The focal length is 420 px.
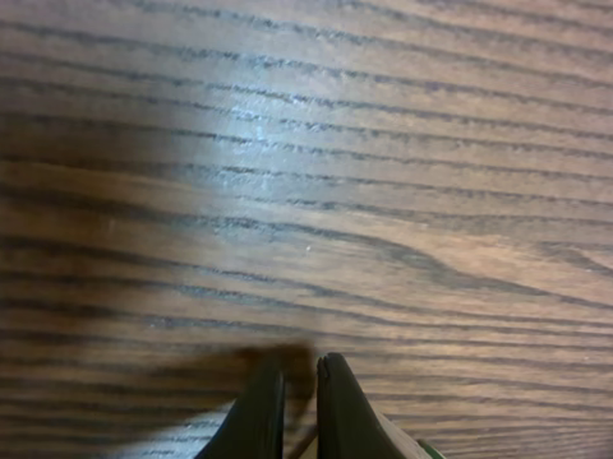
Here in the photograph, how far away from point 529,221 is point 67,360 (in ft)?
0.413

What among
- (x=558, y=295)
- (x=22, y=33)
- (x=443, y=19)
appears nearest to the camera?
(x=22, y=33)

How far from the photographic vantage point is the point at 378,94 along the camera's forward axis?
0.101 metres

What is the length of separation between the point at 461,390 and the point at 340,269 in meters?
0.057

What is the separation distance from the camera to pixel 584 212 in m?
0.132

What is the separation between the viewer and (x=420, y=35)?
0.104 m

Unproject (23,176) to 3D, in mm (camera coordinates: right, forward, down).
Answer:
(-54, 76, -10)

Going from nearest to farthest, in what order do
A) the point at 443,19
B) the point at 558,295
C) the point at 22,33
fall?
the point at 22,33, the point at 443,19, the point at 558,295

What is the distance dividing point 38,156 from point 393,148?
7.8 cm

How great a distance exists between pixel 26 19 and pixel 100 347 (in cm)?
6.5

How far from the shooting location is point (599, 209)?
0.442 ft

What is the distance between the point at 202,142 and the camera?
8.8 cm

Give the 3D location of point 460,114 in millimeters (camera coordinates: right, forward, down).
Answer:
(41, 111, -31)

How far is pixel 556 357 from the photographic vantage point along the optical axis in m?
0.136

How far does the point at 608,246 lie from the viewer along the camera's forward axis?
0.455 feet

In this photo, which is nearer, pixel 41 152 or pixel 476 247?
pixel 41 152

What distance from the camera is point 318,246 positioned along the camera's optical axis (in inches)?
3.96

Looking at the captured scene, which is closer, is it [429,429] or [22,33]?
[22,33]

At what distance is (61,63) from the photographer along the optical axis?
0.076m

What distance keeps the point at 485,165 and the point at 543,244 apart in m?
0.034

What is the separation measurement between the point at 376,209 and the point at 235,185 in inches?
1.42

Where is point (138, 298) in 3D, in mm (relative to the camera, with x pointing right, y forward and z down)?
(-36, 87, 15)

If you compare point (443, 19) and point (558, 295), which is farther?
point (558, 295)
